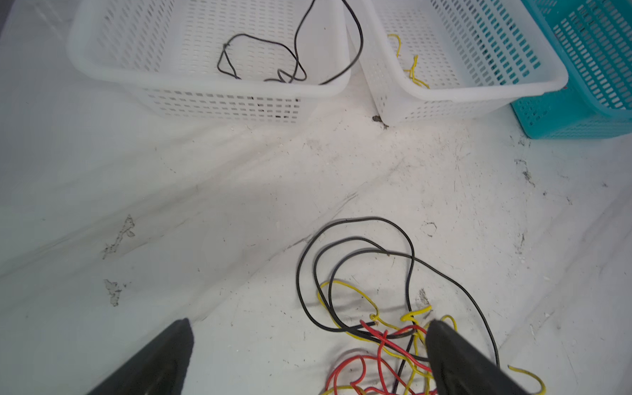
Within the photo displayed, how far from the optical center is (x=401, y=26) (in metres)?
0.464

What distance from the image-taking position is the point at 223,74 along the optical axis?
347 mm

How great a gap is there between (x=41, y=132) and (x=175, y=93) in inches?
7.35

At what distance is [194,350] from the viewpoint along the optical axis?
23.3 centimetres

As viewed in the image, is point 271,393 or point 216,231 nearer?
point 271,393

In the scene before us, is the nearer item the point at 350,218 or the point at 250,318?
the point at 250,318

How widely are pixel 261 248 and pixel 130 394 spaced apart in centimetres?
21.7

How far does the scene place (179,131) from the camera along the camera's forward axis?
0.312 m

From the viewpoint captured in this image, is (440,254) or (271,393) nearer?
(271,393)

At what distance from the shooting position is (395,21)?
0.465m

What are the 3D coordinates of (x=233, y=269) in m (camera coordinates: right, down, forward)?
(-0.093, 0.075, 0.265)

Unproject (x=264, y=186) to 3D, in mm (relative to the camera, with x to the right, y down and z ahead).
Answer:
(-67, -13, 306)

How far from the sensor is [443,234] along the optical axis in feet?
1.079

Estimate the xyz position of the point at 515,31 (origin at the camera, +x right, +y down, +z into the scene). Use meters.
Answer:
(0.306, -0.237, 0.374)

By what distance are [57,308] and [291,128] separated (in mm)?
312

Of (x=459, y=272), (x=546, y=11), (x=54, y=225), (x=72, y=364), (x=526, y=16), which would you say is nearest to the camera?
(x=72, y=364)

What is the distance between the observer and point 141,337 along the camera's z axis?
9.01 inches

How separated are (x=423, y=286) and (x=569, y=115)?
0.323 m

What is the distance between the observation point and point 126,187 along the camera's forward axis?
275 millimetres

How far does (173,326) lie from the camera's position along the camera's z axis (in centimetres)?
8.6

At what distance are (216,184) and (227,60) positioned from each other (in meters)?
0.185

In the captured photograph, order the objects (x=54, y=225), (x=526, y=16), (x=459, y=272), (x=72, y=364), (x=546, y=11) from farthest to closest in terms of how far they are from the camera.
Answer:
(x=546, y=11), (x=526, y=16), (x=459, y=272), (x=54, y=225), (x=72, y=364)

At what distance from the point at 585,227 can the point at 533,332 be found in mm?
199
